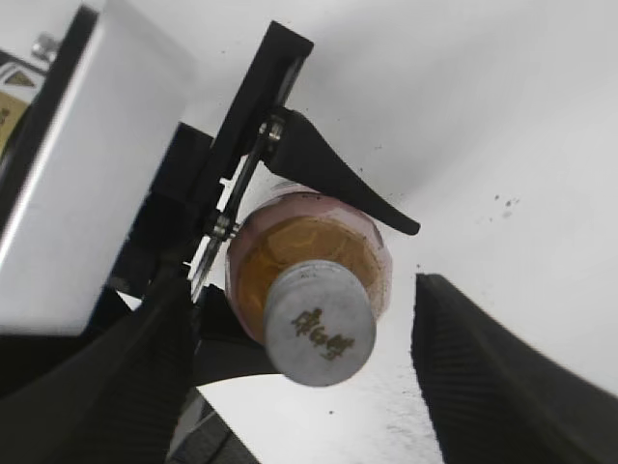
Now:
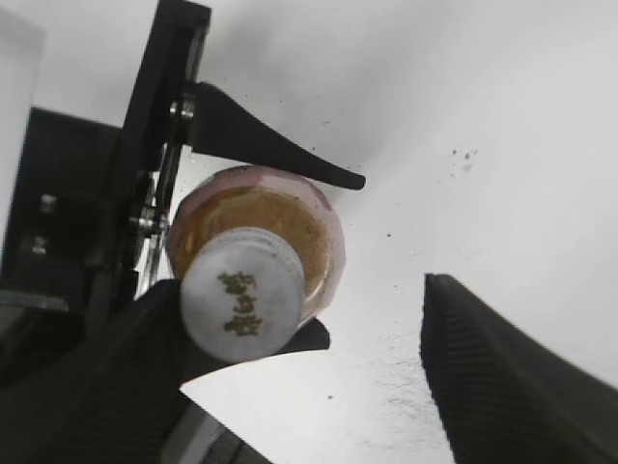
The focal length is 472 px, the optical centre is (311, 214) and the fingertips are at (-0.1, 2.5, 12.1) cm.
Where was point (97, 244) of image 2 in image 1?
[177, 243]
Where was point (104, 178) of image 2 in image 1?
[192, 181]
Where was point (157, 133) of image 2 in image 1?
[242, 148]
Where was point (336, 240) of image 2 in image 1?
[389, 282]
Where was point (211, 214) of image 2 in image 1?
[284, 236]
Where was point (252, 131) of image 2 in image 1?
[329, 165]
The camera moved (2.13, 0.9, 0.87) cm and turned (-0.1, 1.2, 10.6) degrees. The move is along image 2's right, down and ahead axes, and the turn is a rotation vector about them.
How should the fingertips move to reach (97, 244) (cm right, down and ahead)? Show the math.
Match in image 1: (177, 243)
Lens distortion: small
Corrected for the turn = (177, 243) rotated by (0.1, -1.2, -10.6) degrees = (174, 268)
Disparity in x = 174 - 97 = 77 px
Pixels from centre = 174 - 311 = -137 px
Depth = (focal length · move right - pixels from centre · move ahead) / disparity = (472 · 2.13 - (-137) · 0.87) / 77 = (1005.36 - (-119.19)) / 77 = 1124.55 / 77 = 14.6 cm
Right of the camera = (x - centre x) · depth / focal length = (97 - 311) · 14.6 / 472 = -6.6 cm
Down from the camera = (y - centre y) · depth / focal length = (244 - 214) · 14.6 / 472 = 0.9 cm
From the fingertips = (right, down, depth) - fingertips = (-6.6, 0.9, 14.6) - (-0.1, 2.5, 12.1) = (-6.5, -1.6, 2.5) cm
Would closing now pinch that exact spot? no
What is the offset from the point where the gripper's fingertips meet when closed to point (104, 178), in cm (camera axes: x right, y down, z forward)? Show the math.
Match in image 1: (192, 181)
Lens distortion: small
Corrected for the turn = (192, 181) rotated by (0.1, -1.2, -10.6) degrees = (177, 203)
Disparity in x = 177 - 104 = 73 px
Pixels from centre = 177 - 311 = -134 px
Depth = (focal length · move right - pixels from centre · move ahead) / disparity = (472 · 2.13 - (-134) · 0.87) / 73 = (1005.36 - (-116.58)) / 73 = 1121.94 / 73 = 15.4 cm
Right of the camera = (x - centre x) · depth / focal length = (104 - 311) · 15.4 / 472 = -6.8 cm
Down from the camera = (y - centre y) · depth / focal length = (178 - 214) · 15.4 / 472 = -1.2 cm
From the fingertips = (right, down, depth) - fingertips = (-6.8, -1.2, 15.4) - (-0.1, 2.5, 12.1) = (-6.7, -3.7, 3.3) cm
Would closing now pinch that exact spot? no
